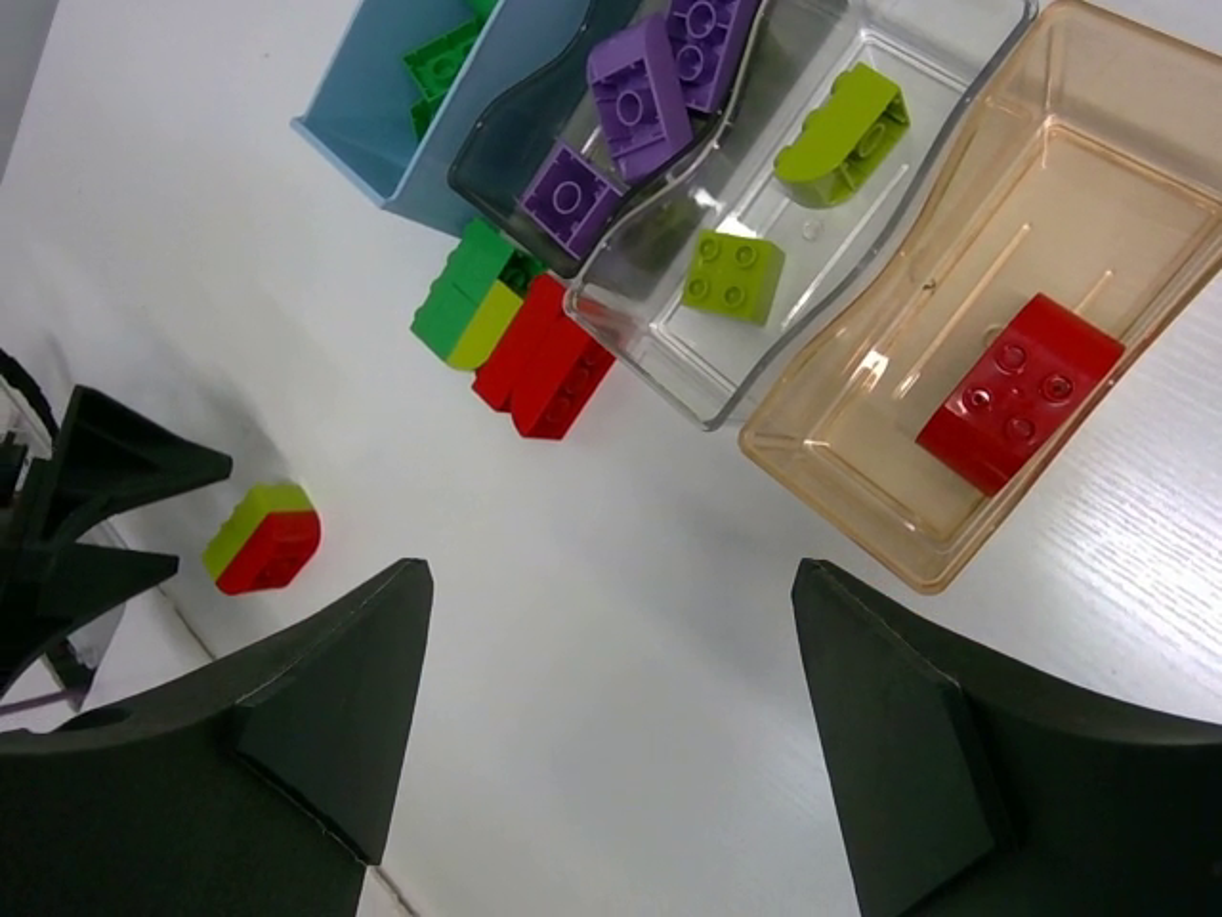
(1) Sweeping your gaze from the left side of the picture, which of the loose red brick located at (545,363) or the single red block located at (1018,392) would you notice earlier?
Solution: the loose red brick
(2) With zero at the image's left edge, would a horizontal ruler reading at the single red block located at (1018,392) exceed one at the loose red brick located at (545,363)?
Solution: yes
